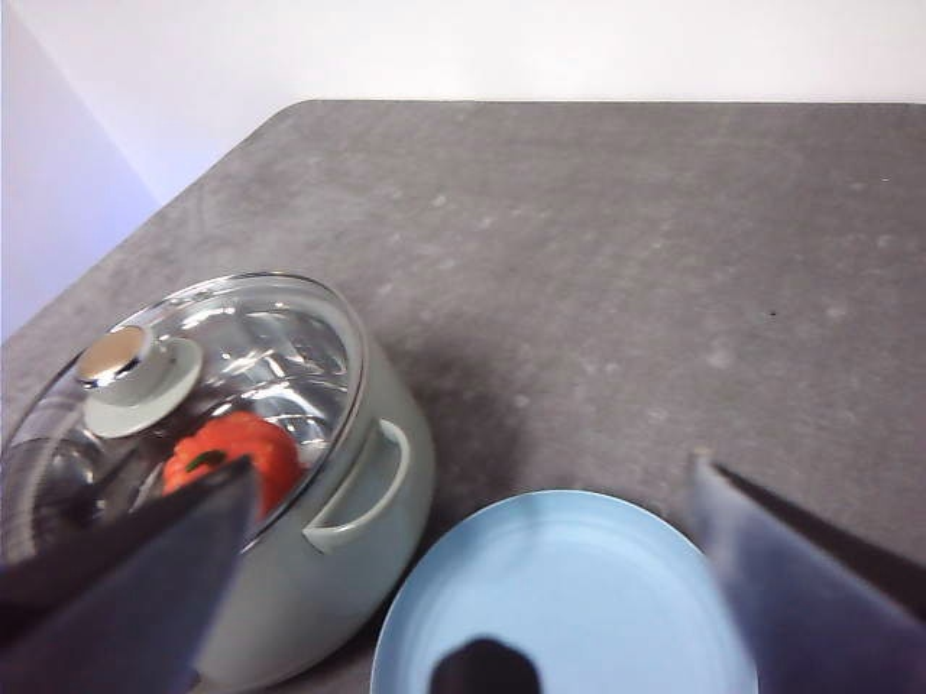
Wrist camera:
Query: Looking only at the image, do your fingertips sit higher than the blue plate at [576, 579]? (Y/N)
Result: Y.
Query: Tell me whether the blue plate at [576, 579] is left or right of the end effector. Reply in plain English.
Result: Easy: right.
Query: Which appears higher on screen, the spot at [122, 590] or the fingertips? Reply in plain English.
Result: The fingertips are higher in the picture.
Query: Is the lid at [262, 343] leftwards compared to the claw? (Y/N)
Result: Y
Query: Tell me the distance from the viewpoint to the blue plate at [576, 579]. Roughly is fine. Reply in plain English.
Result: 8 centimetres, roughly.
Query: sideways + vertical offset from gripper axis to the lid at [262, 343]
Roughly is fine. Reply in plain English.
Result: Shift 15 centimetres to the left and 10 centimetres down.
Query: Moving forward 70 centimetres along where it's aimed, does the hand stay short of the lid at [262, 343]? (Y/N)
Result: N
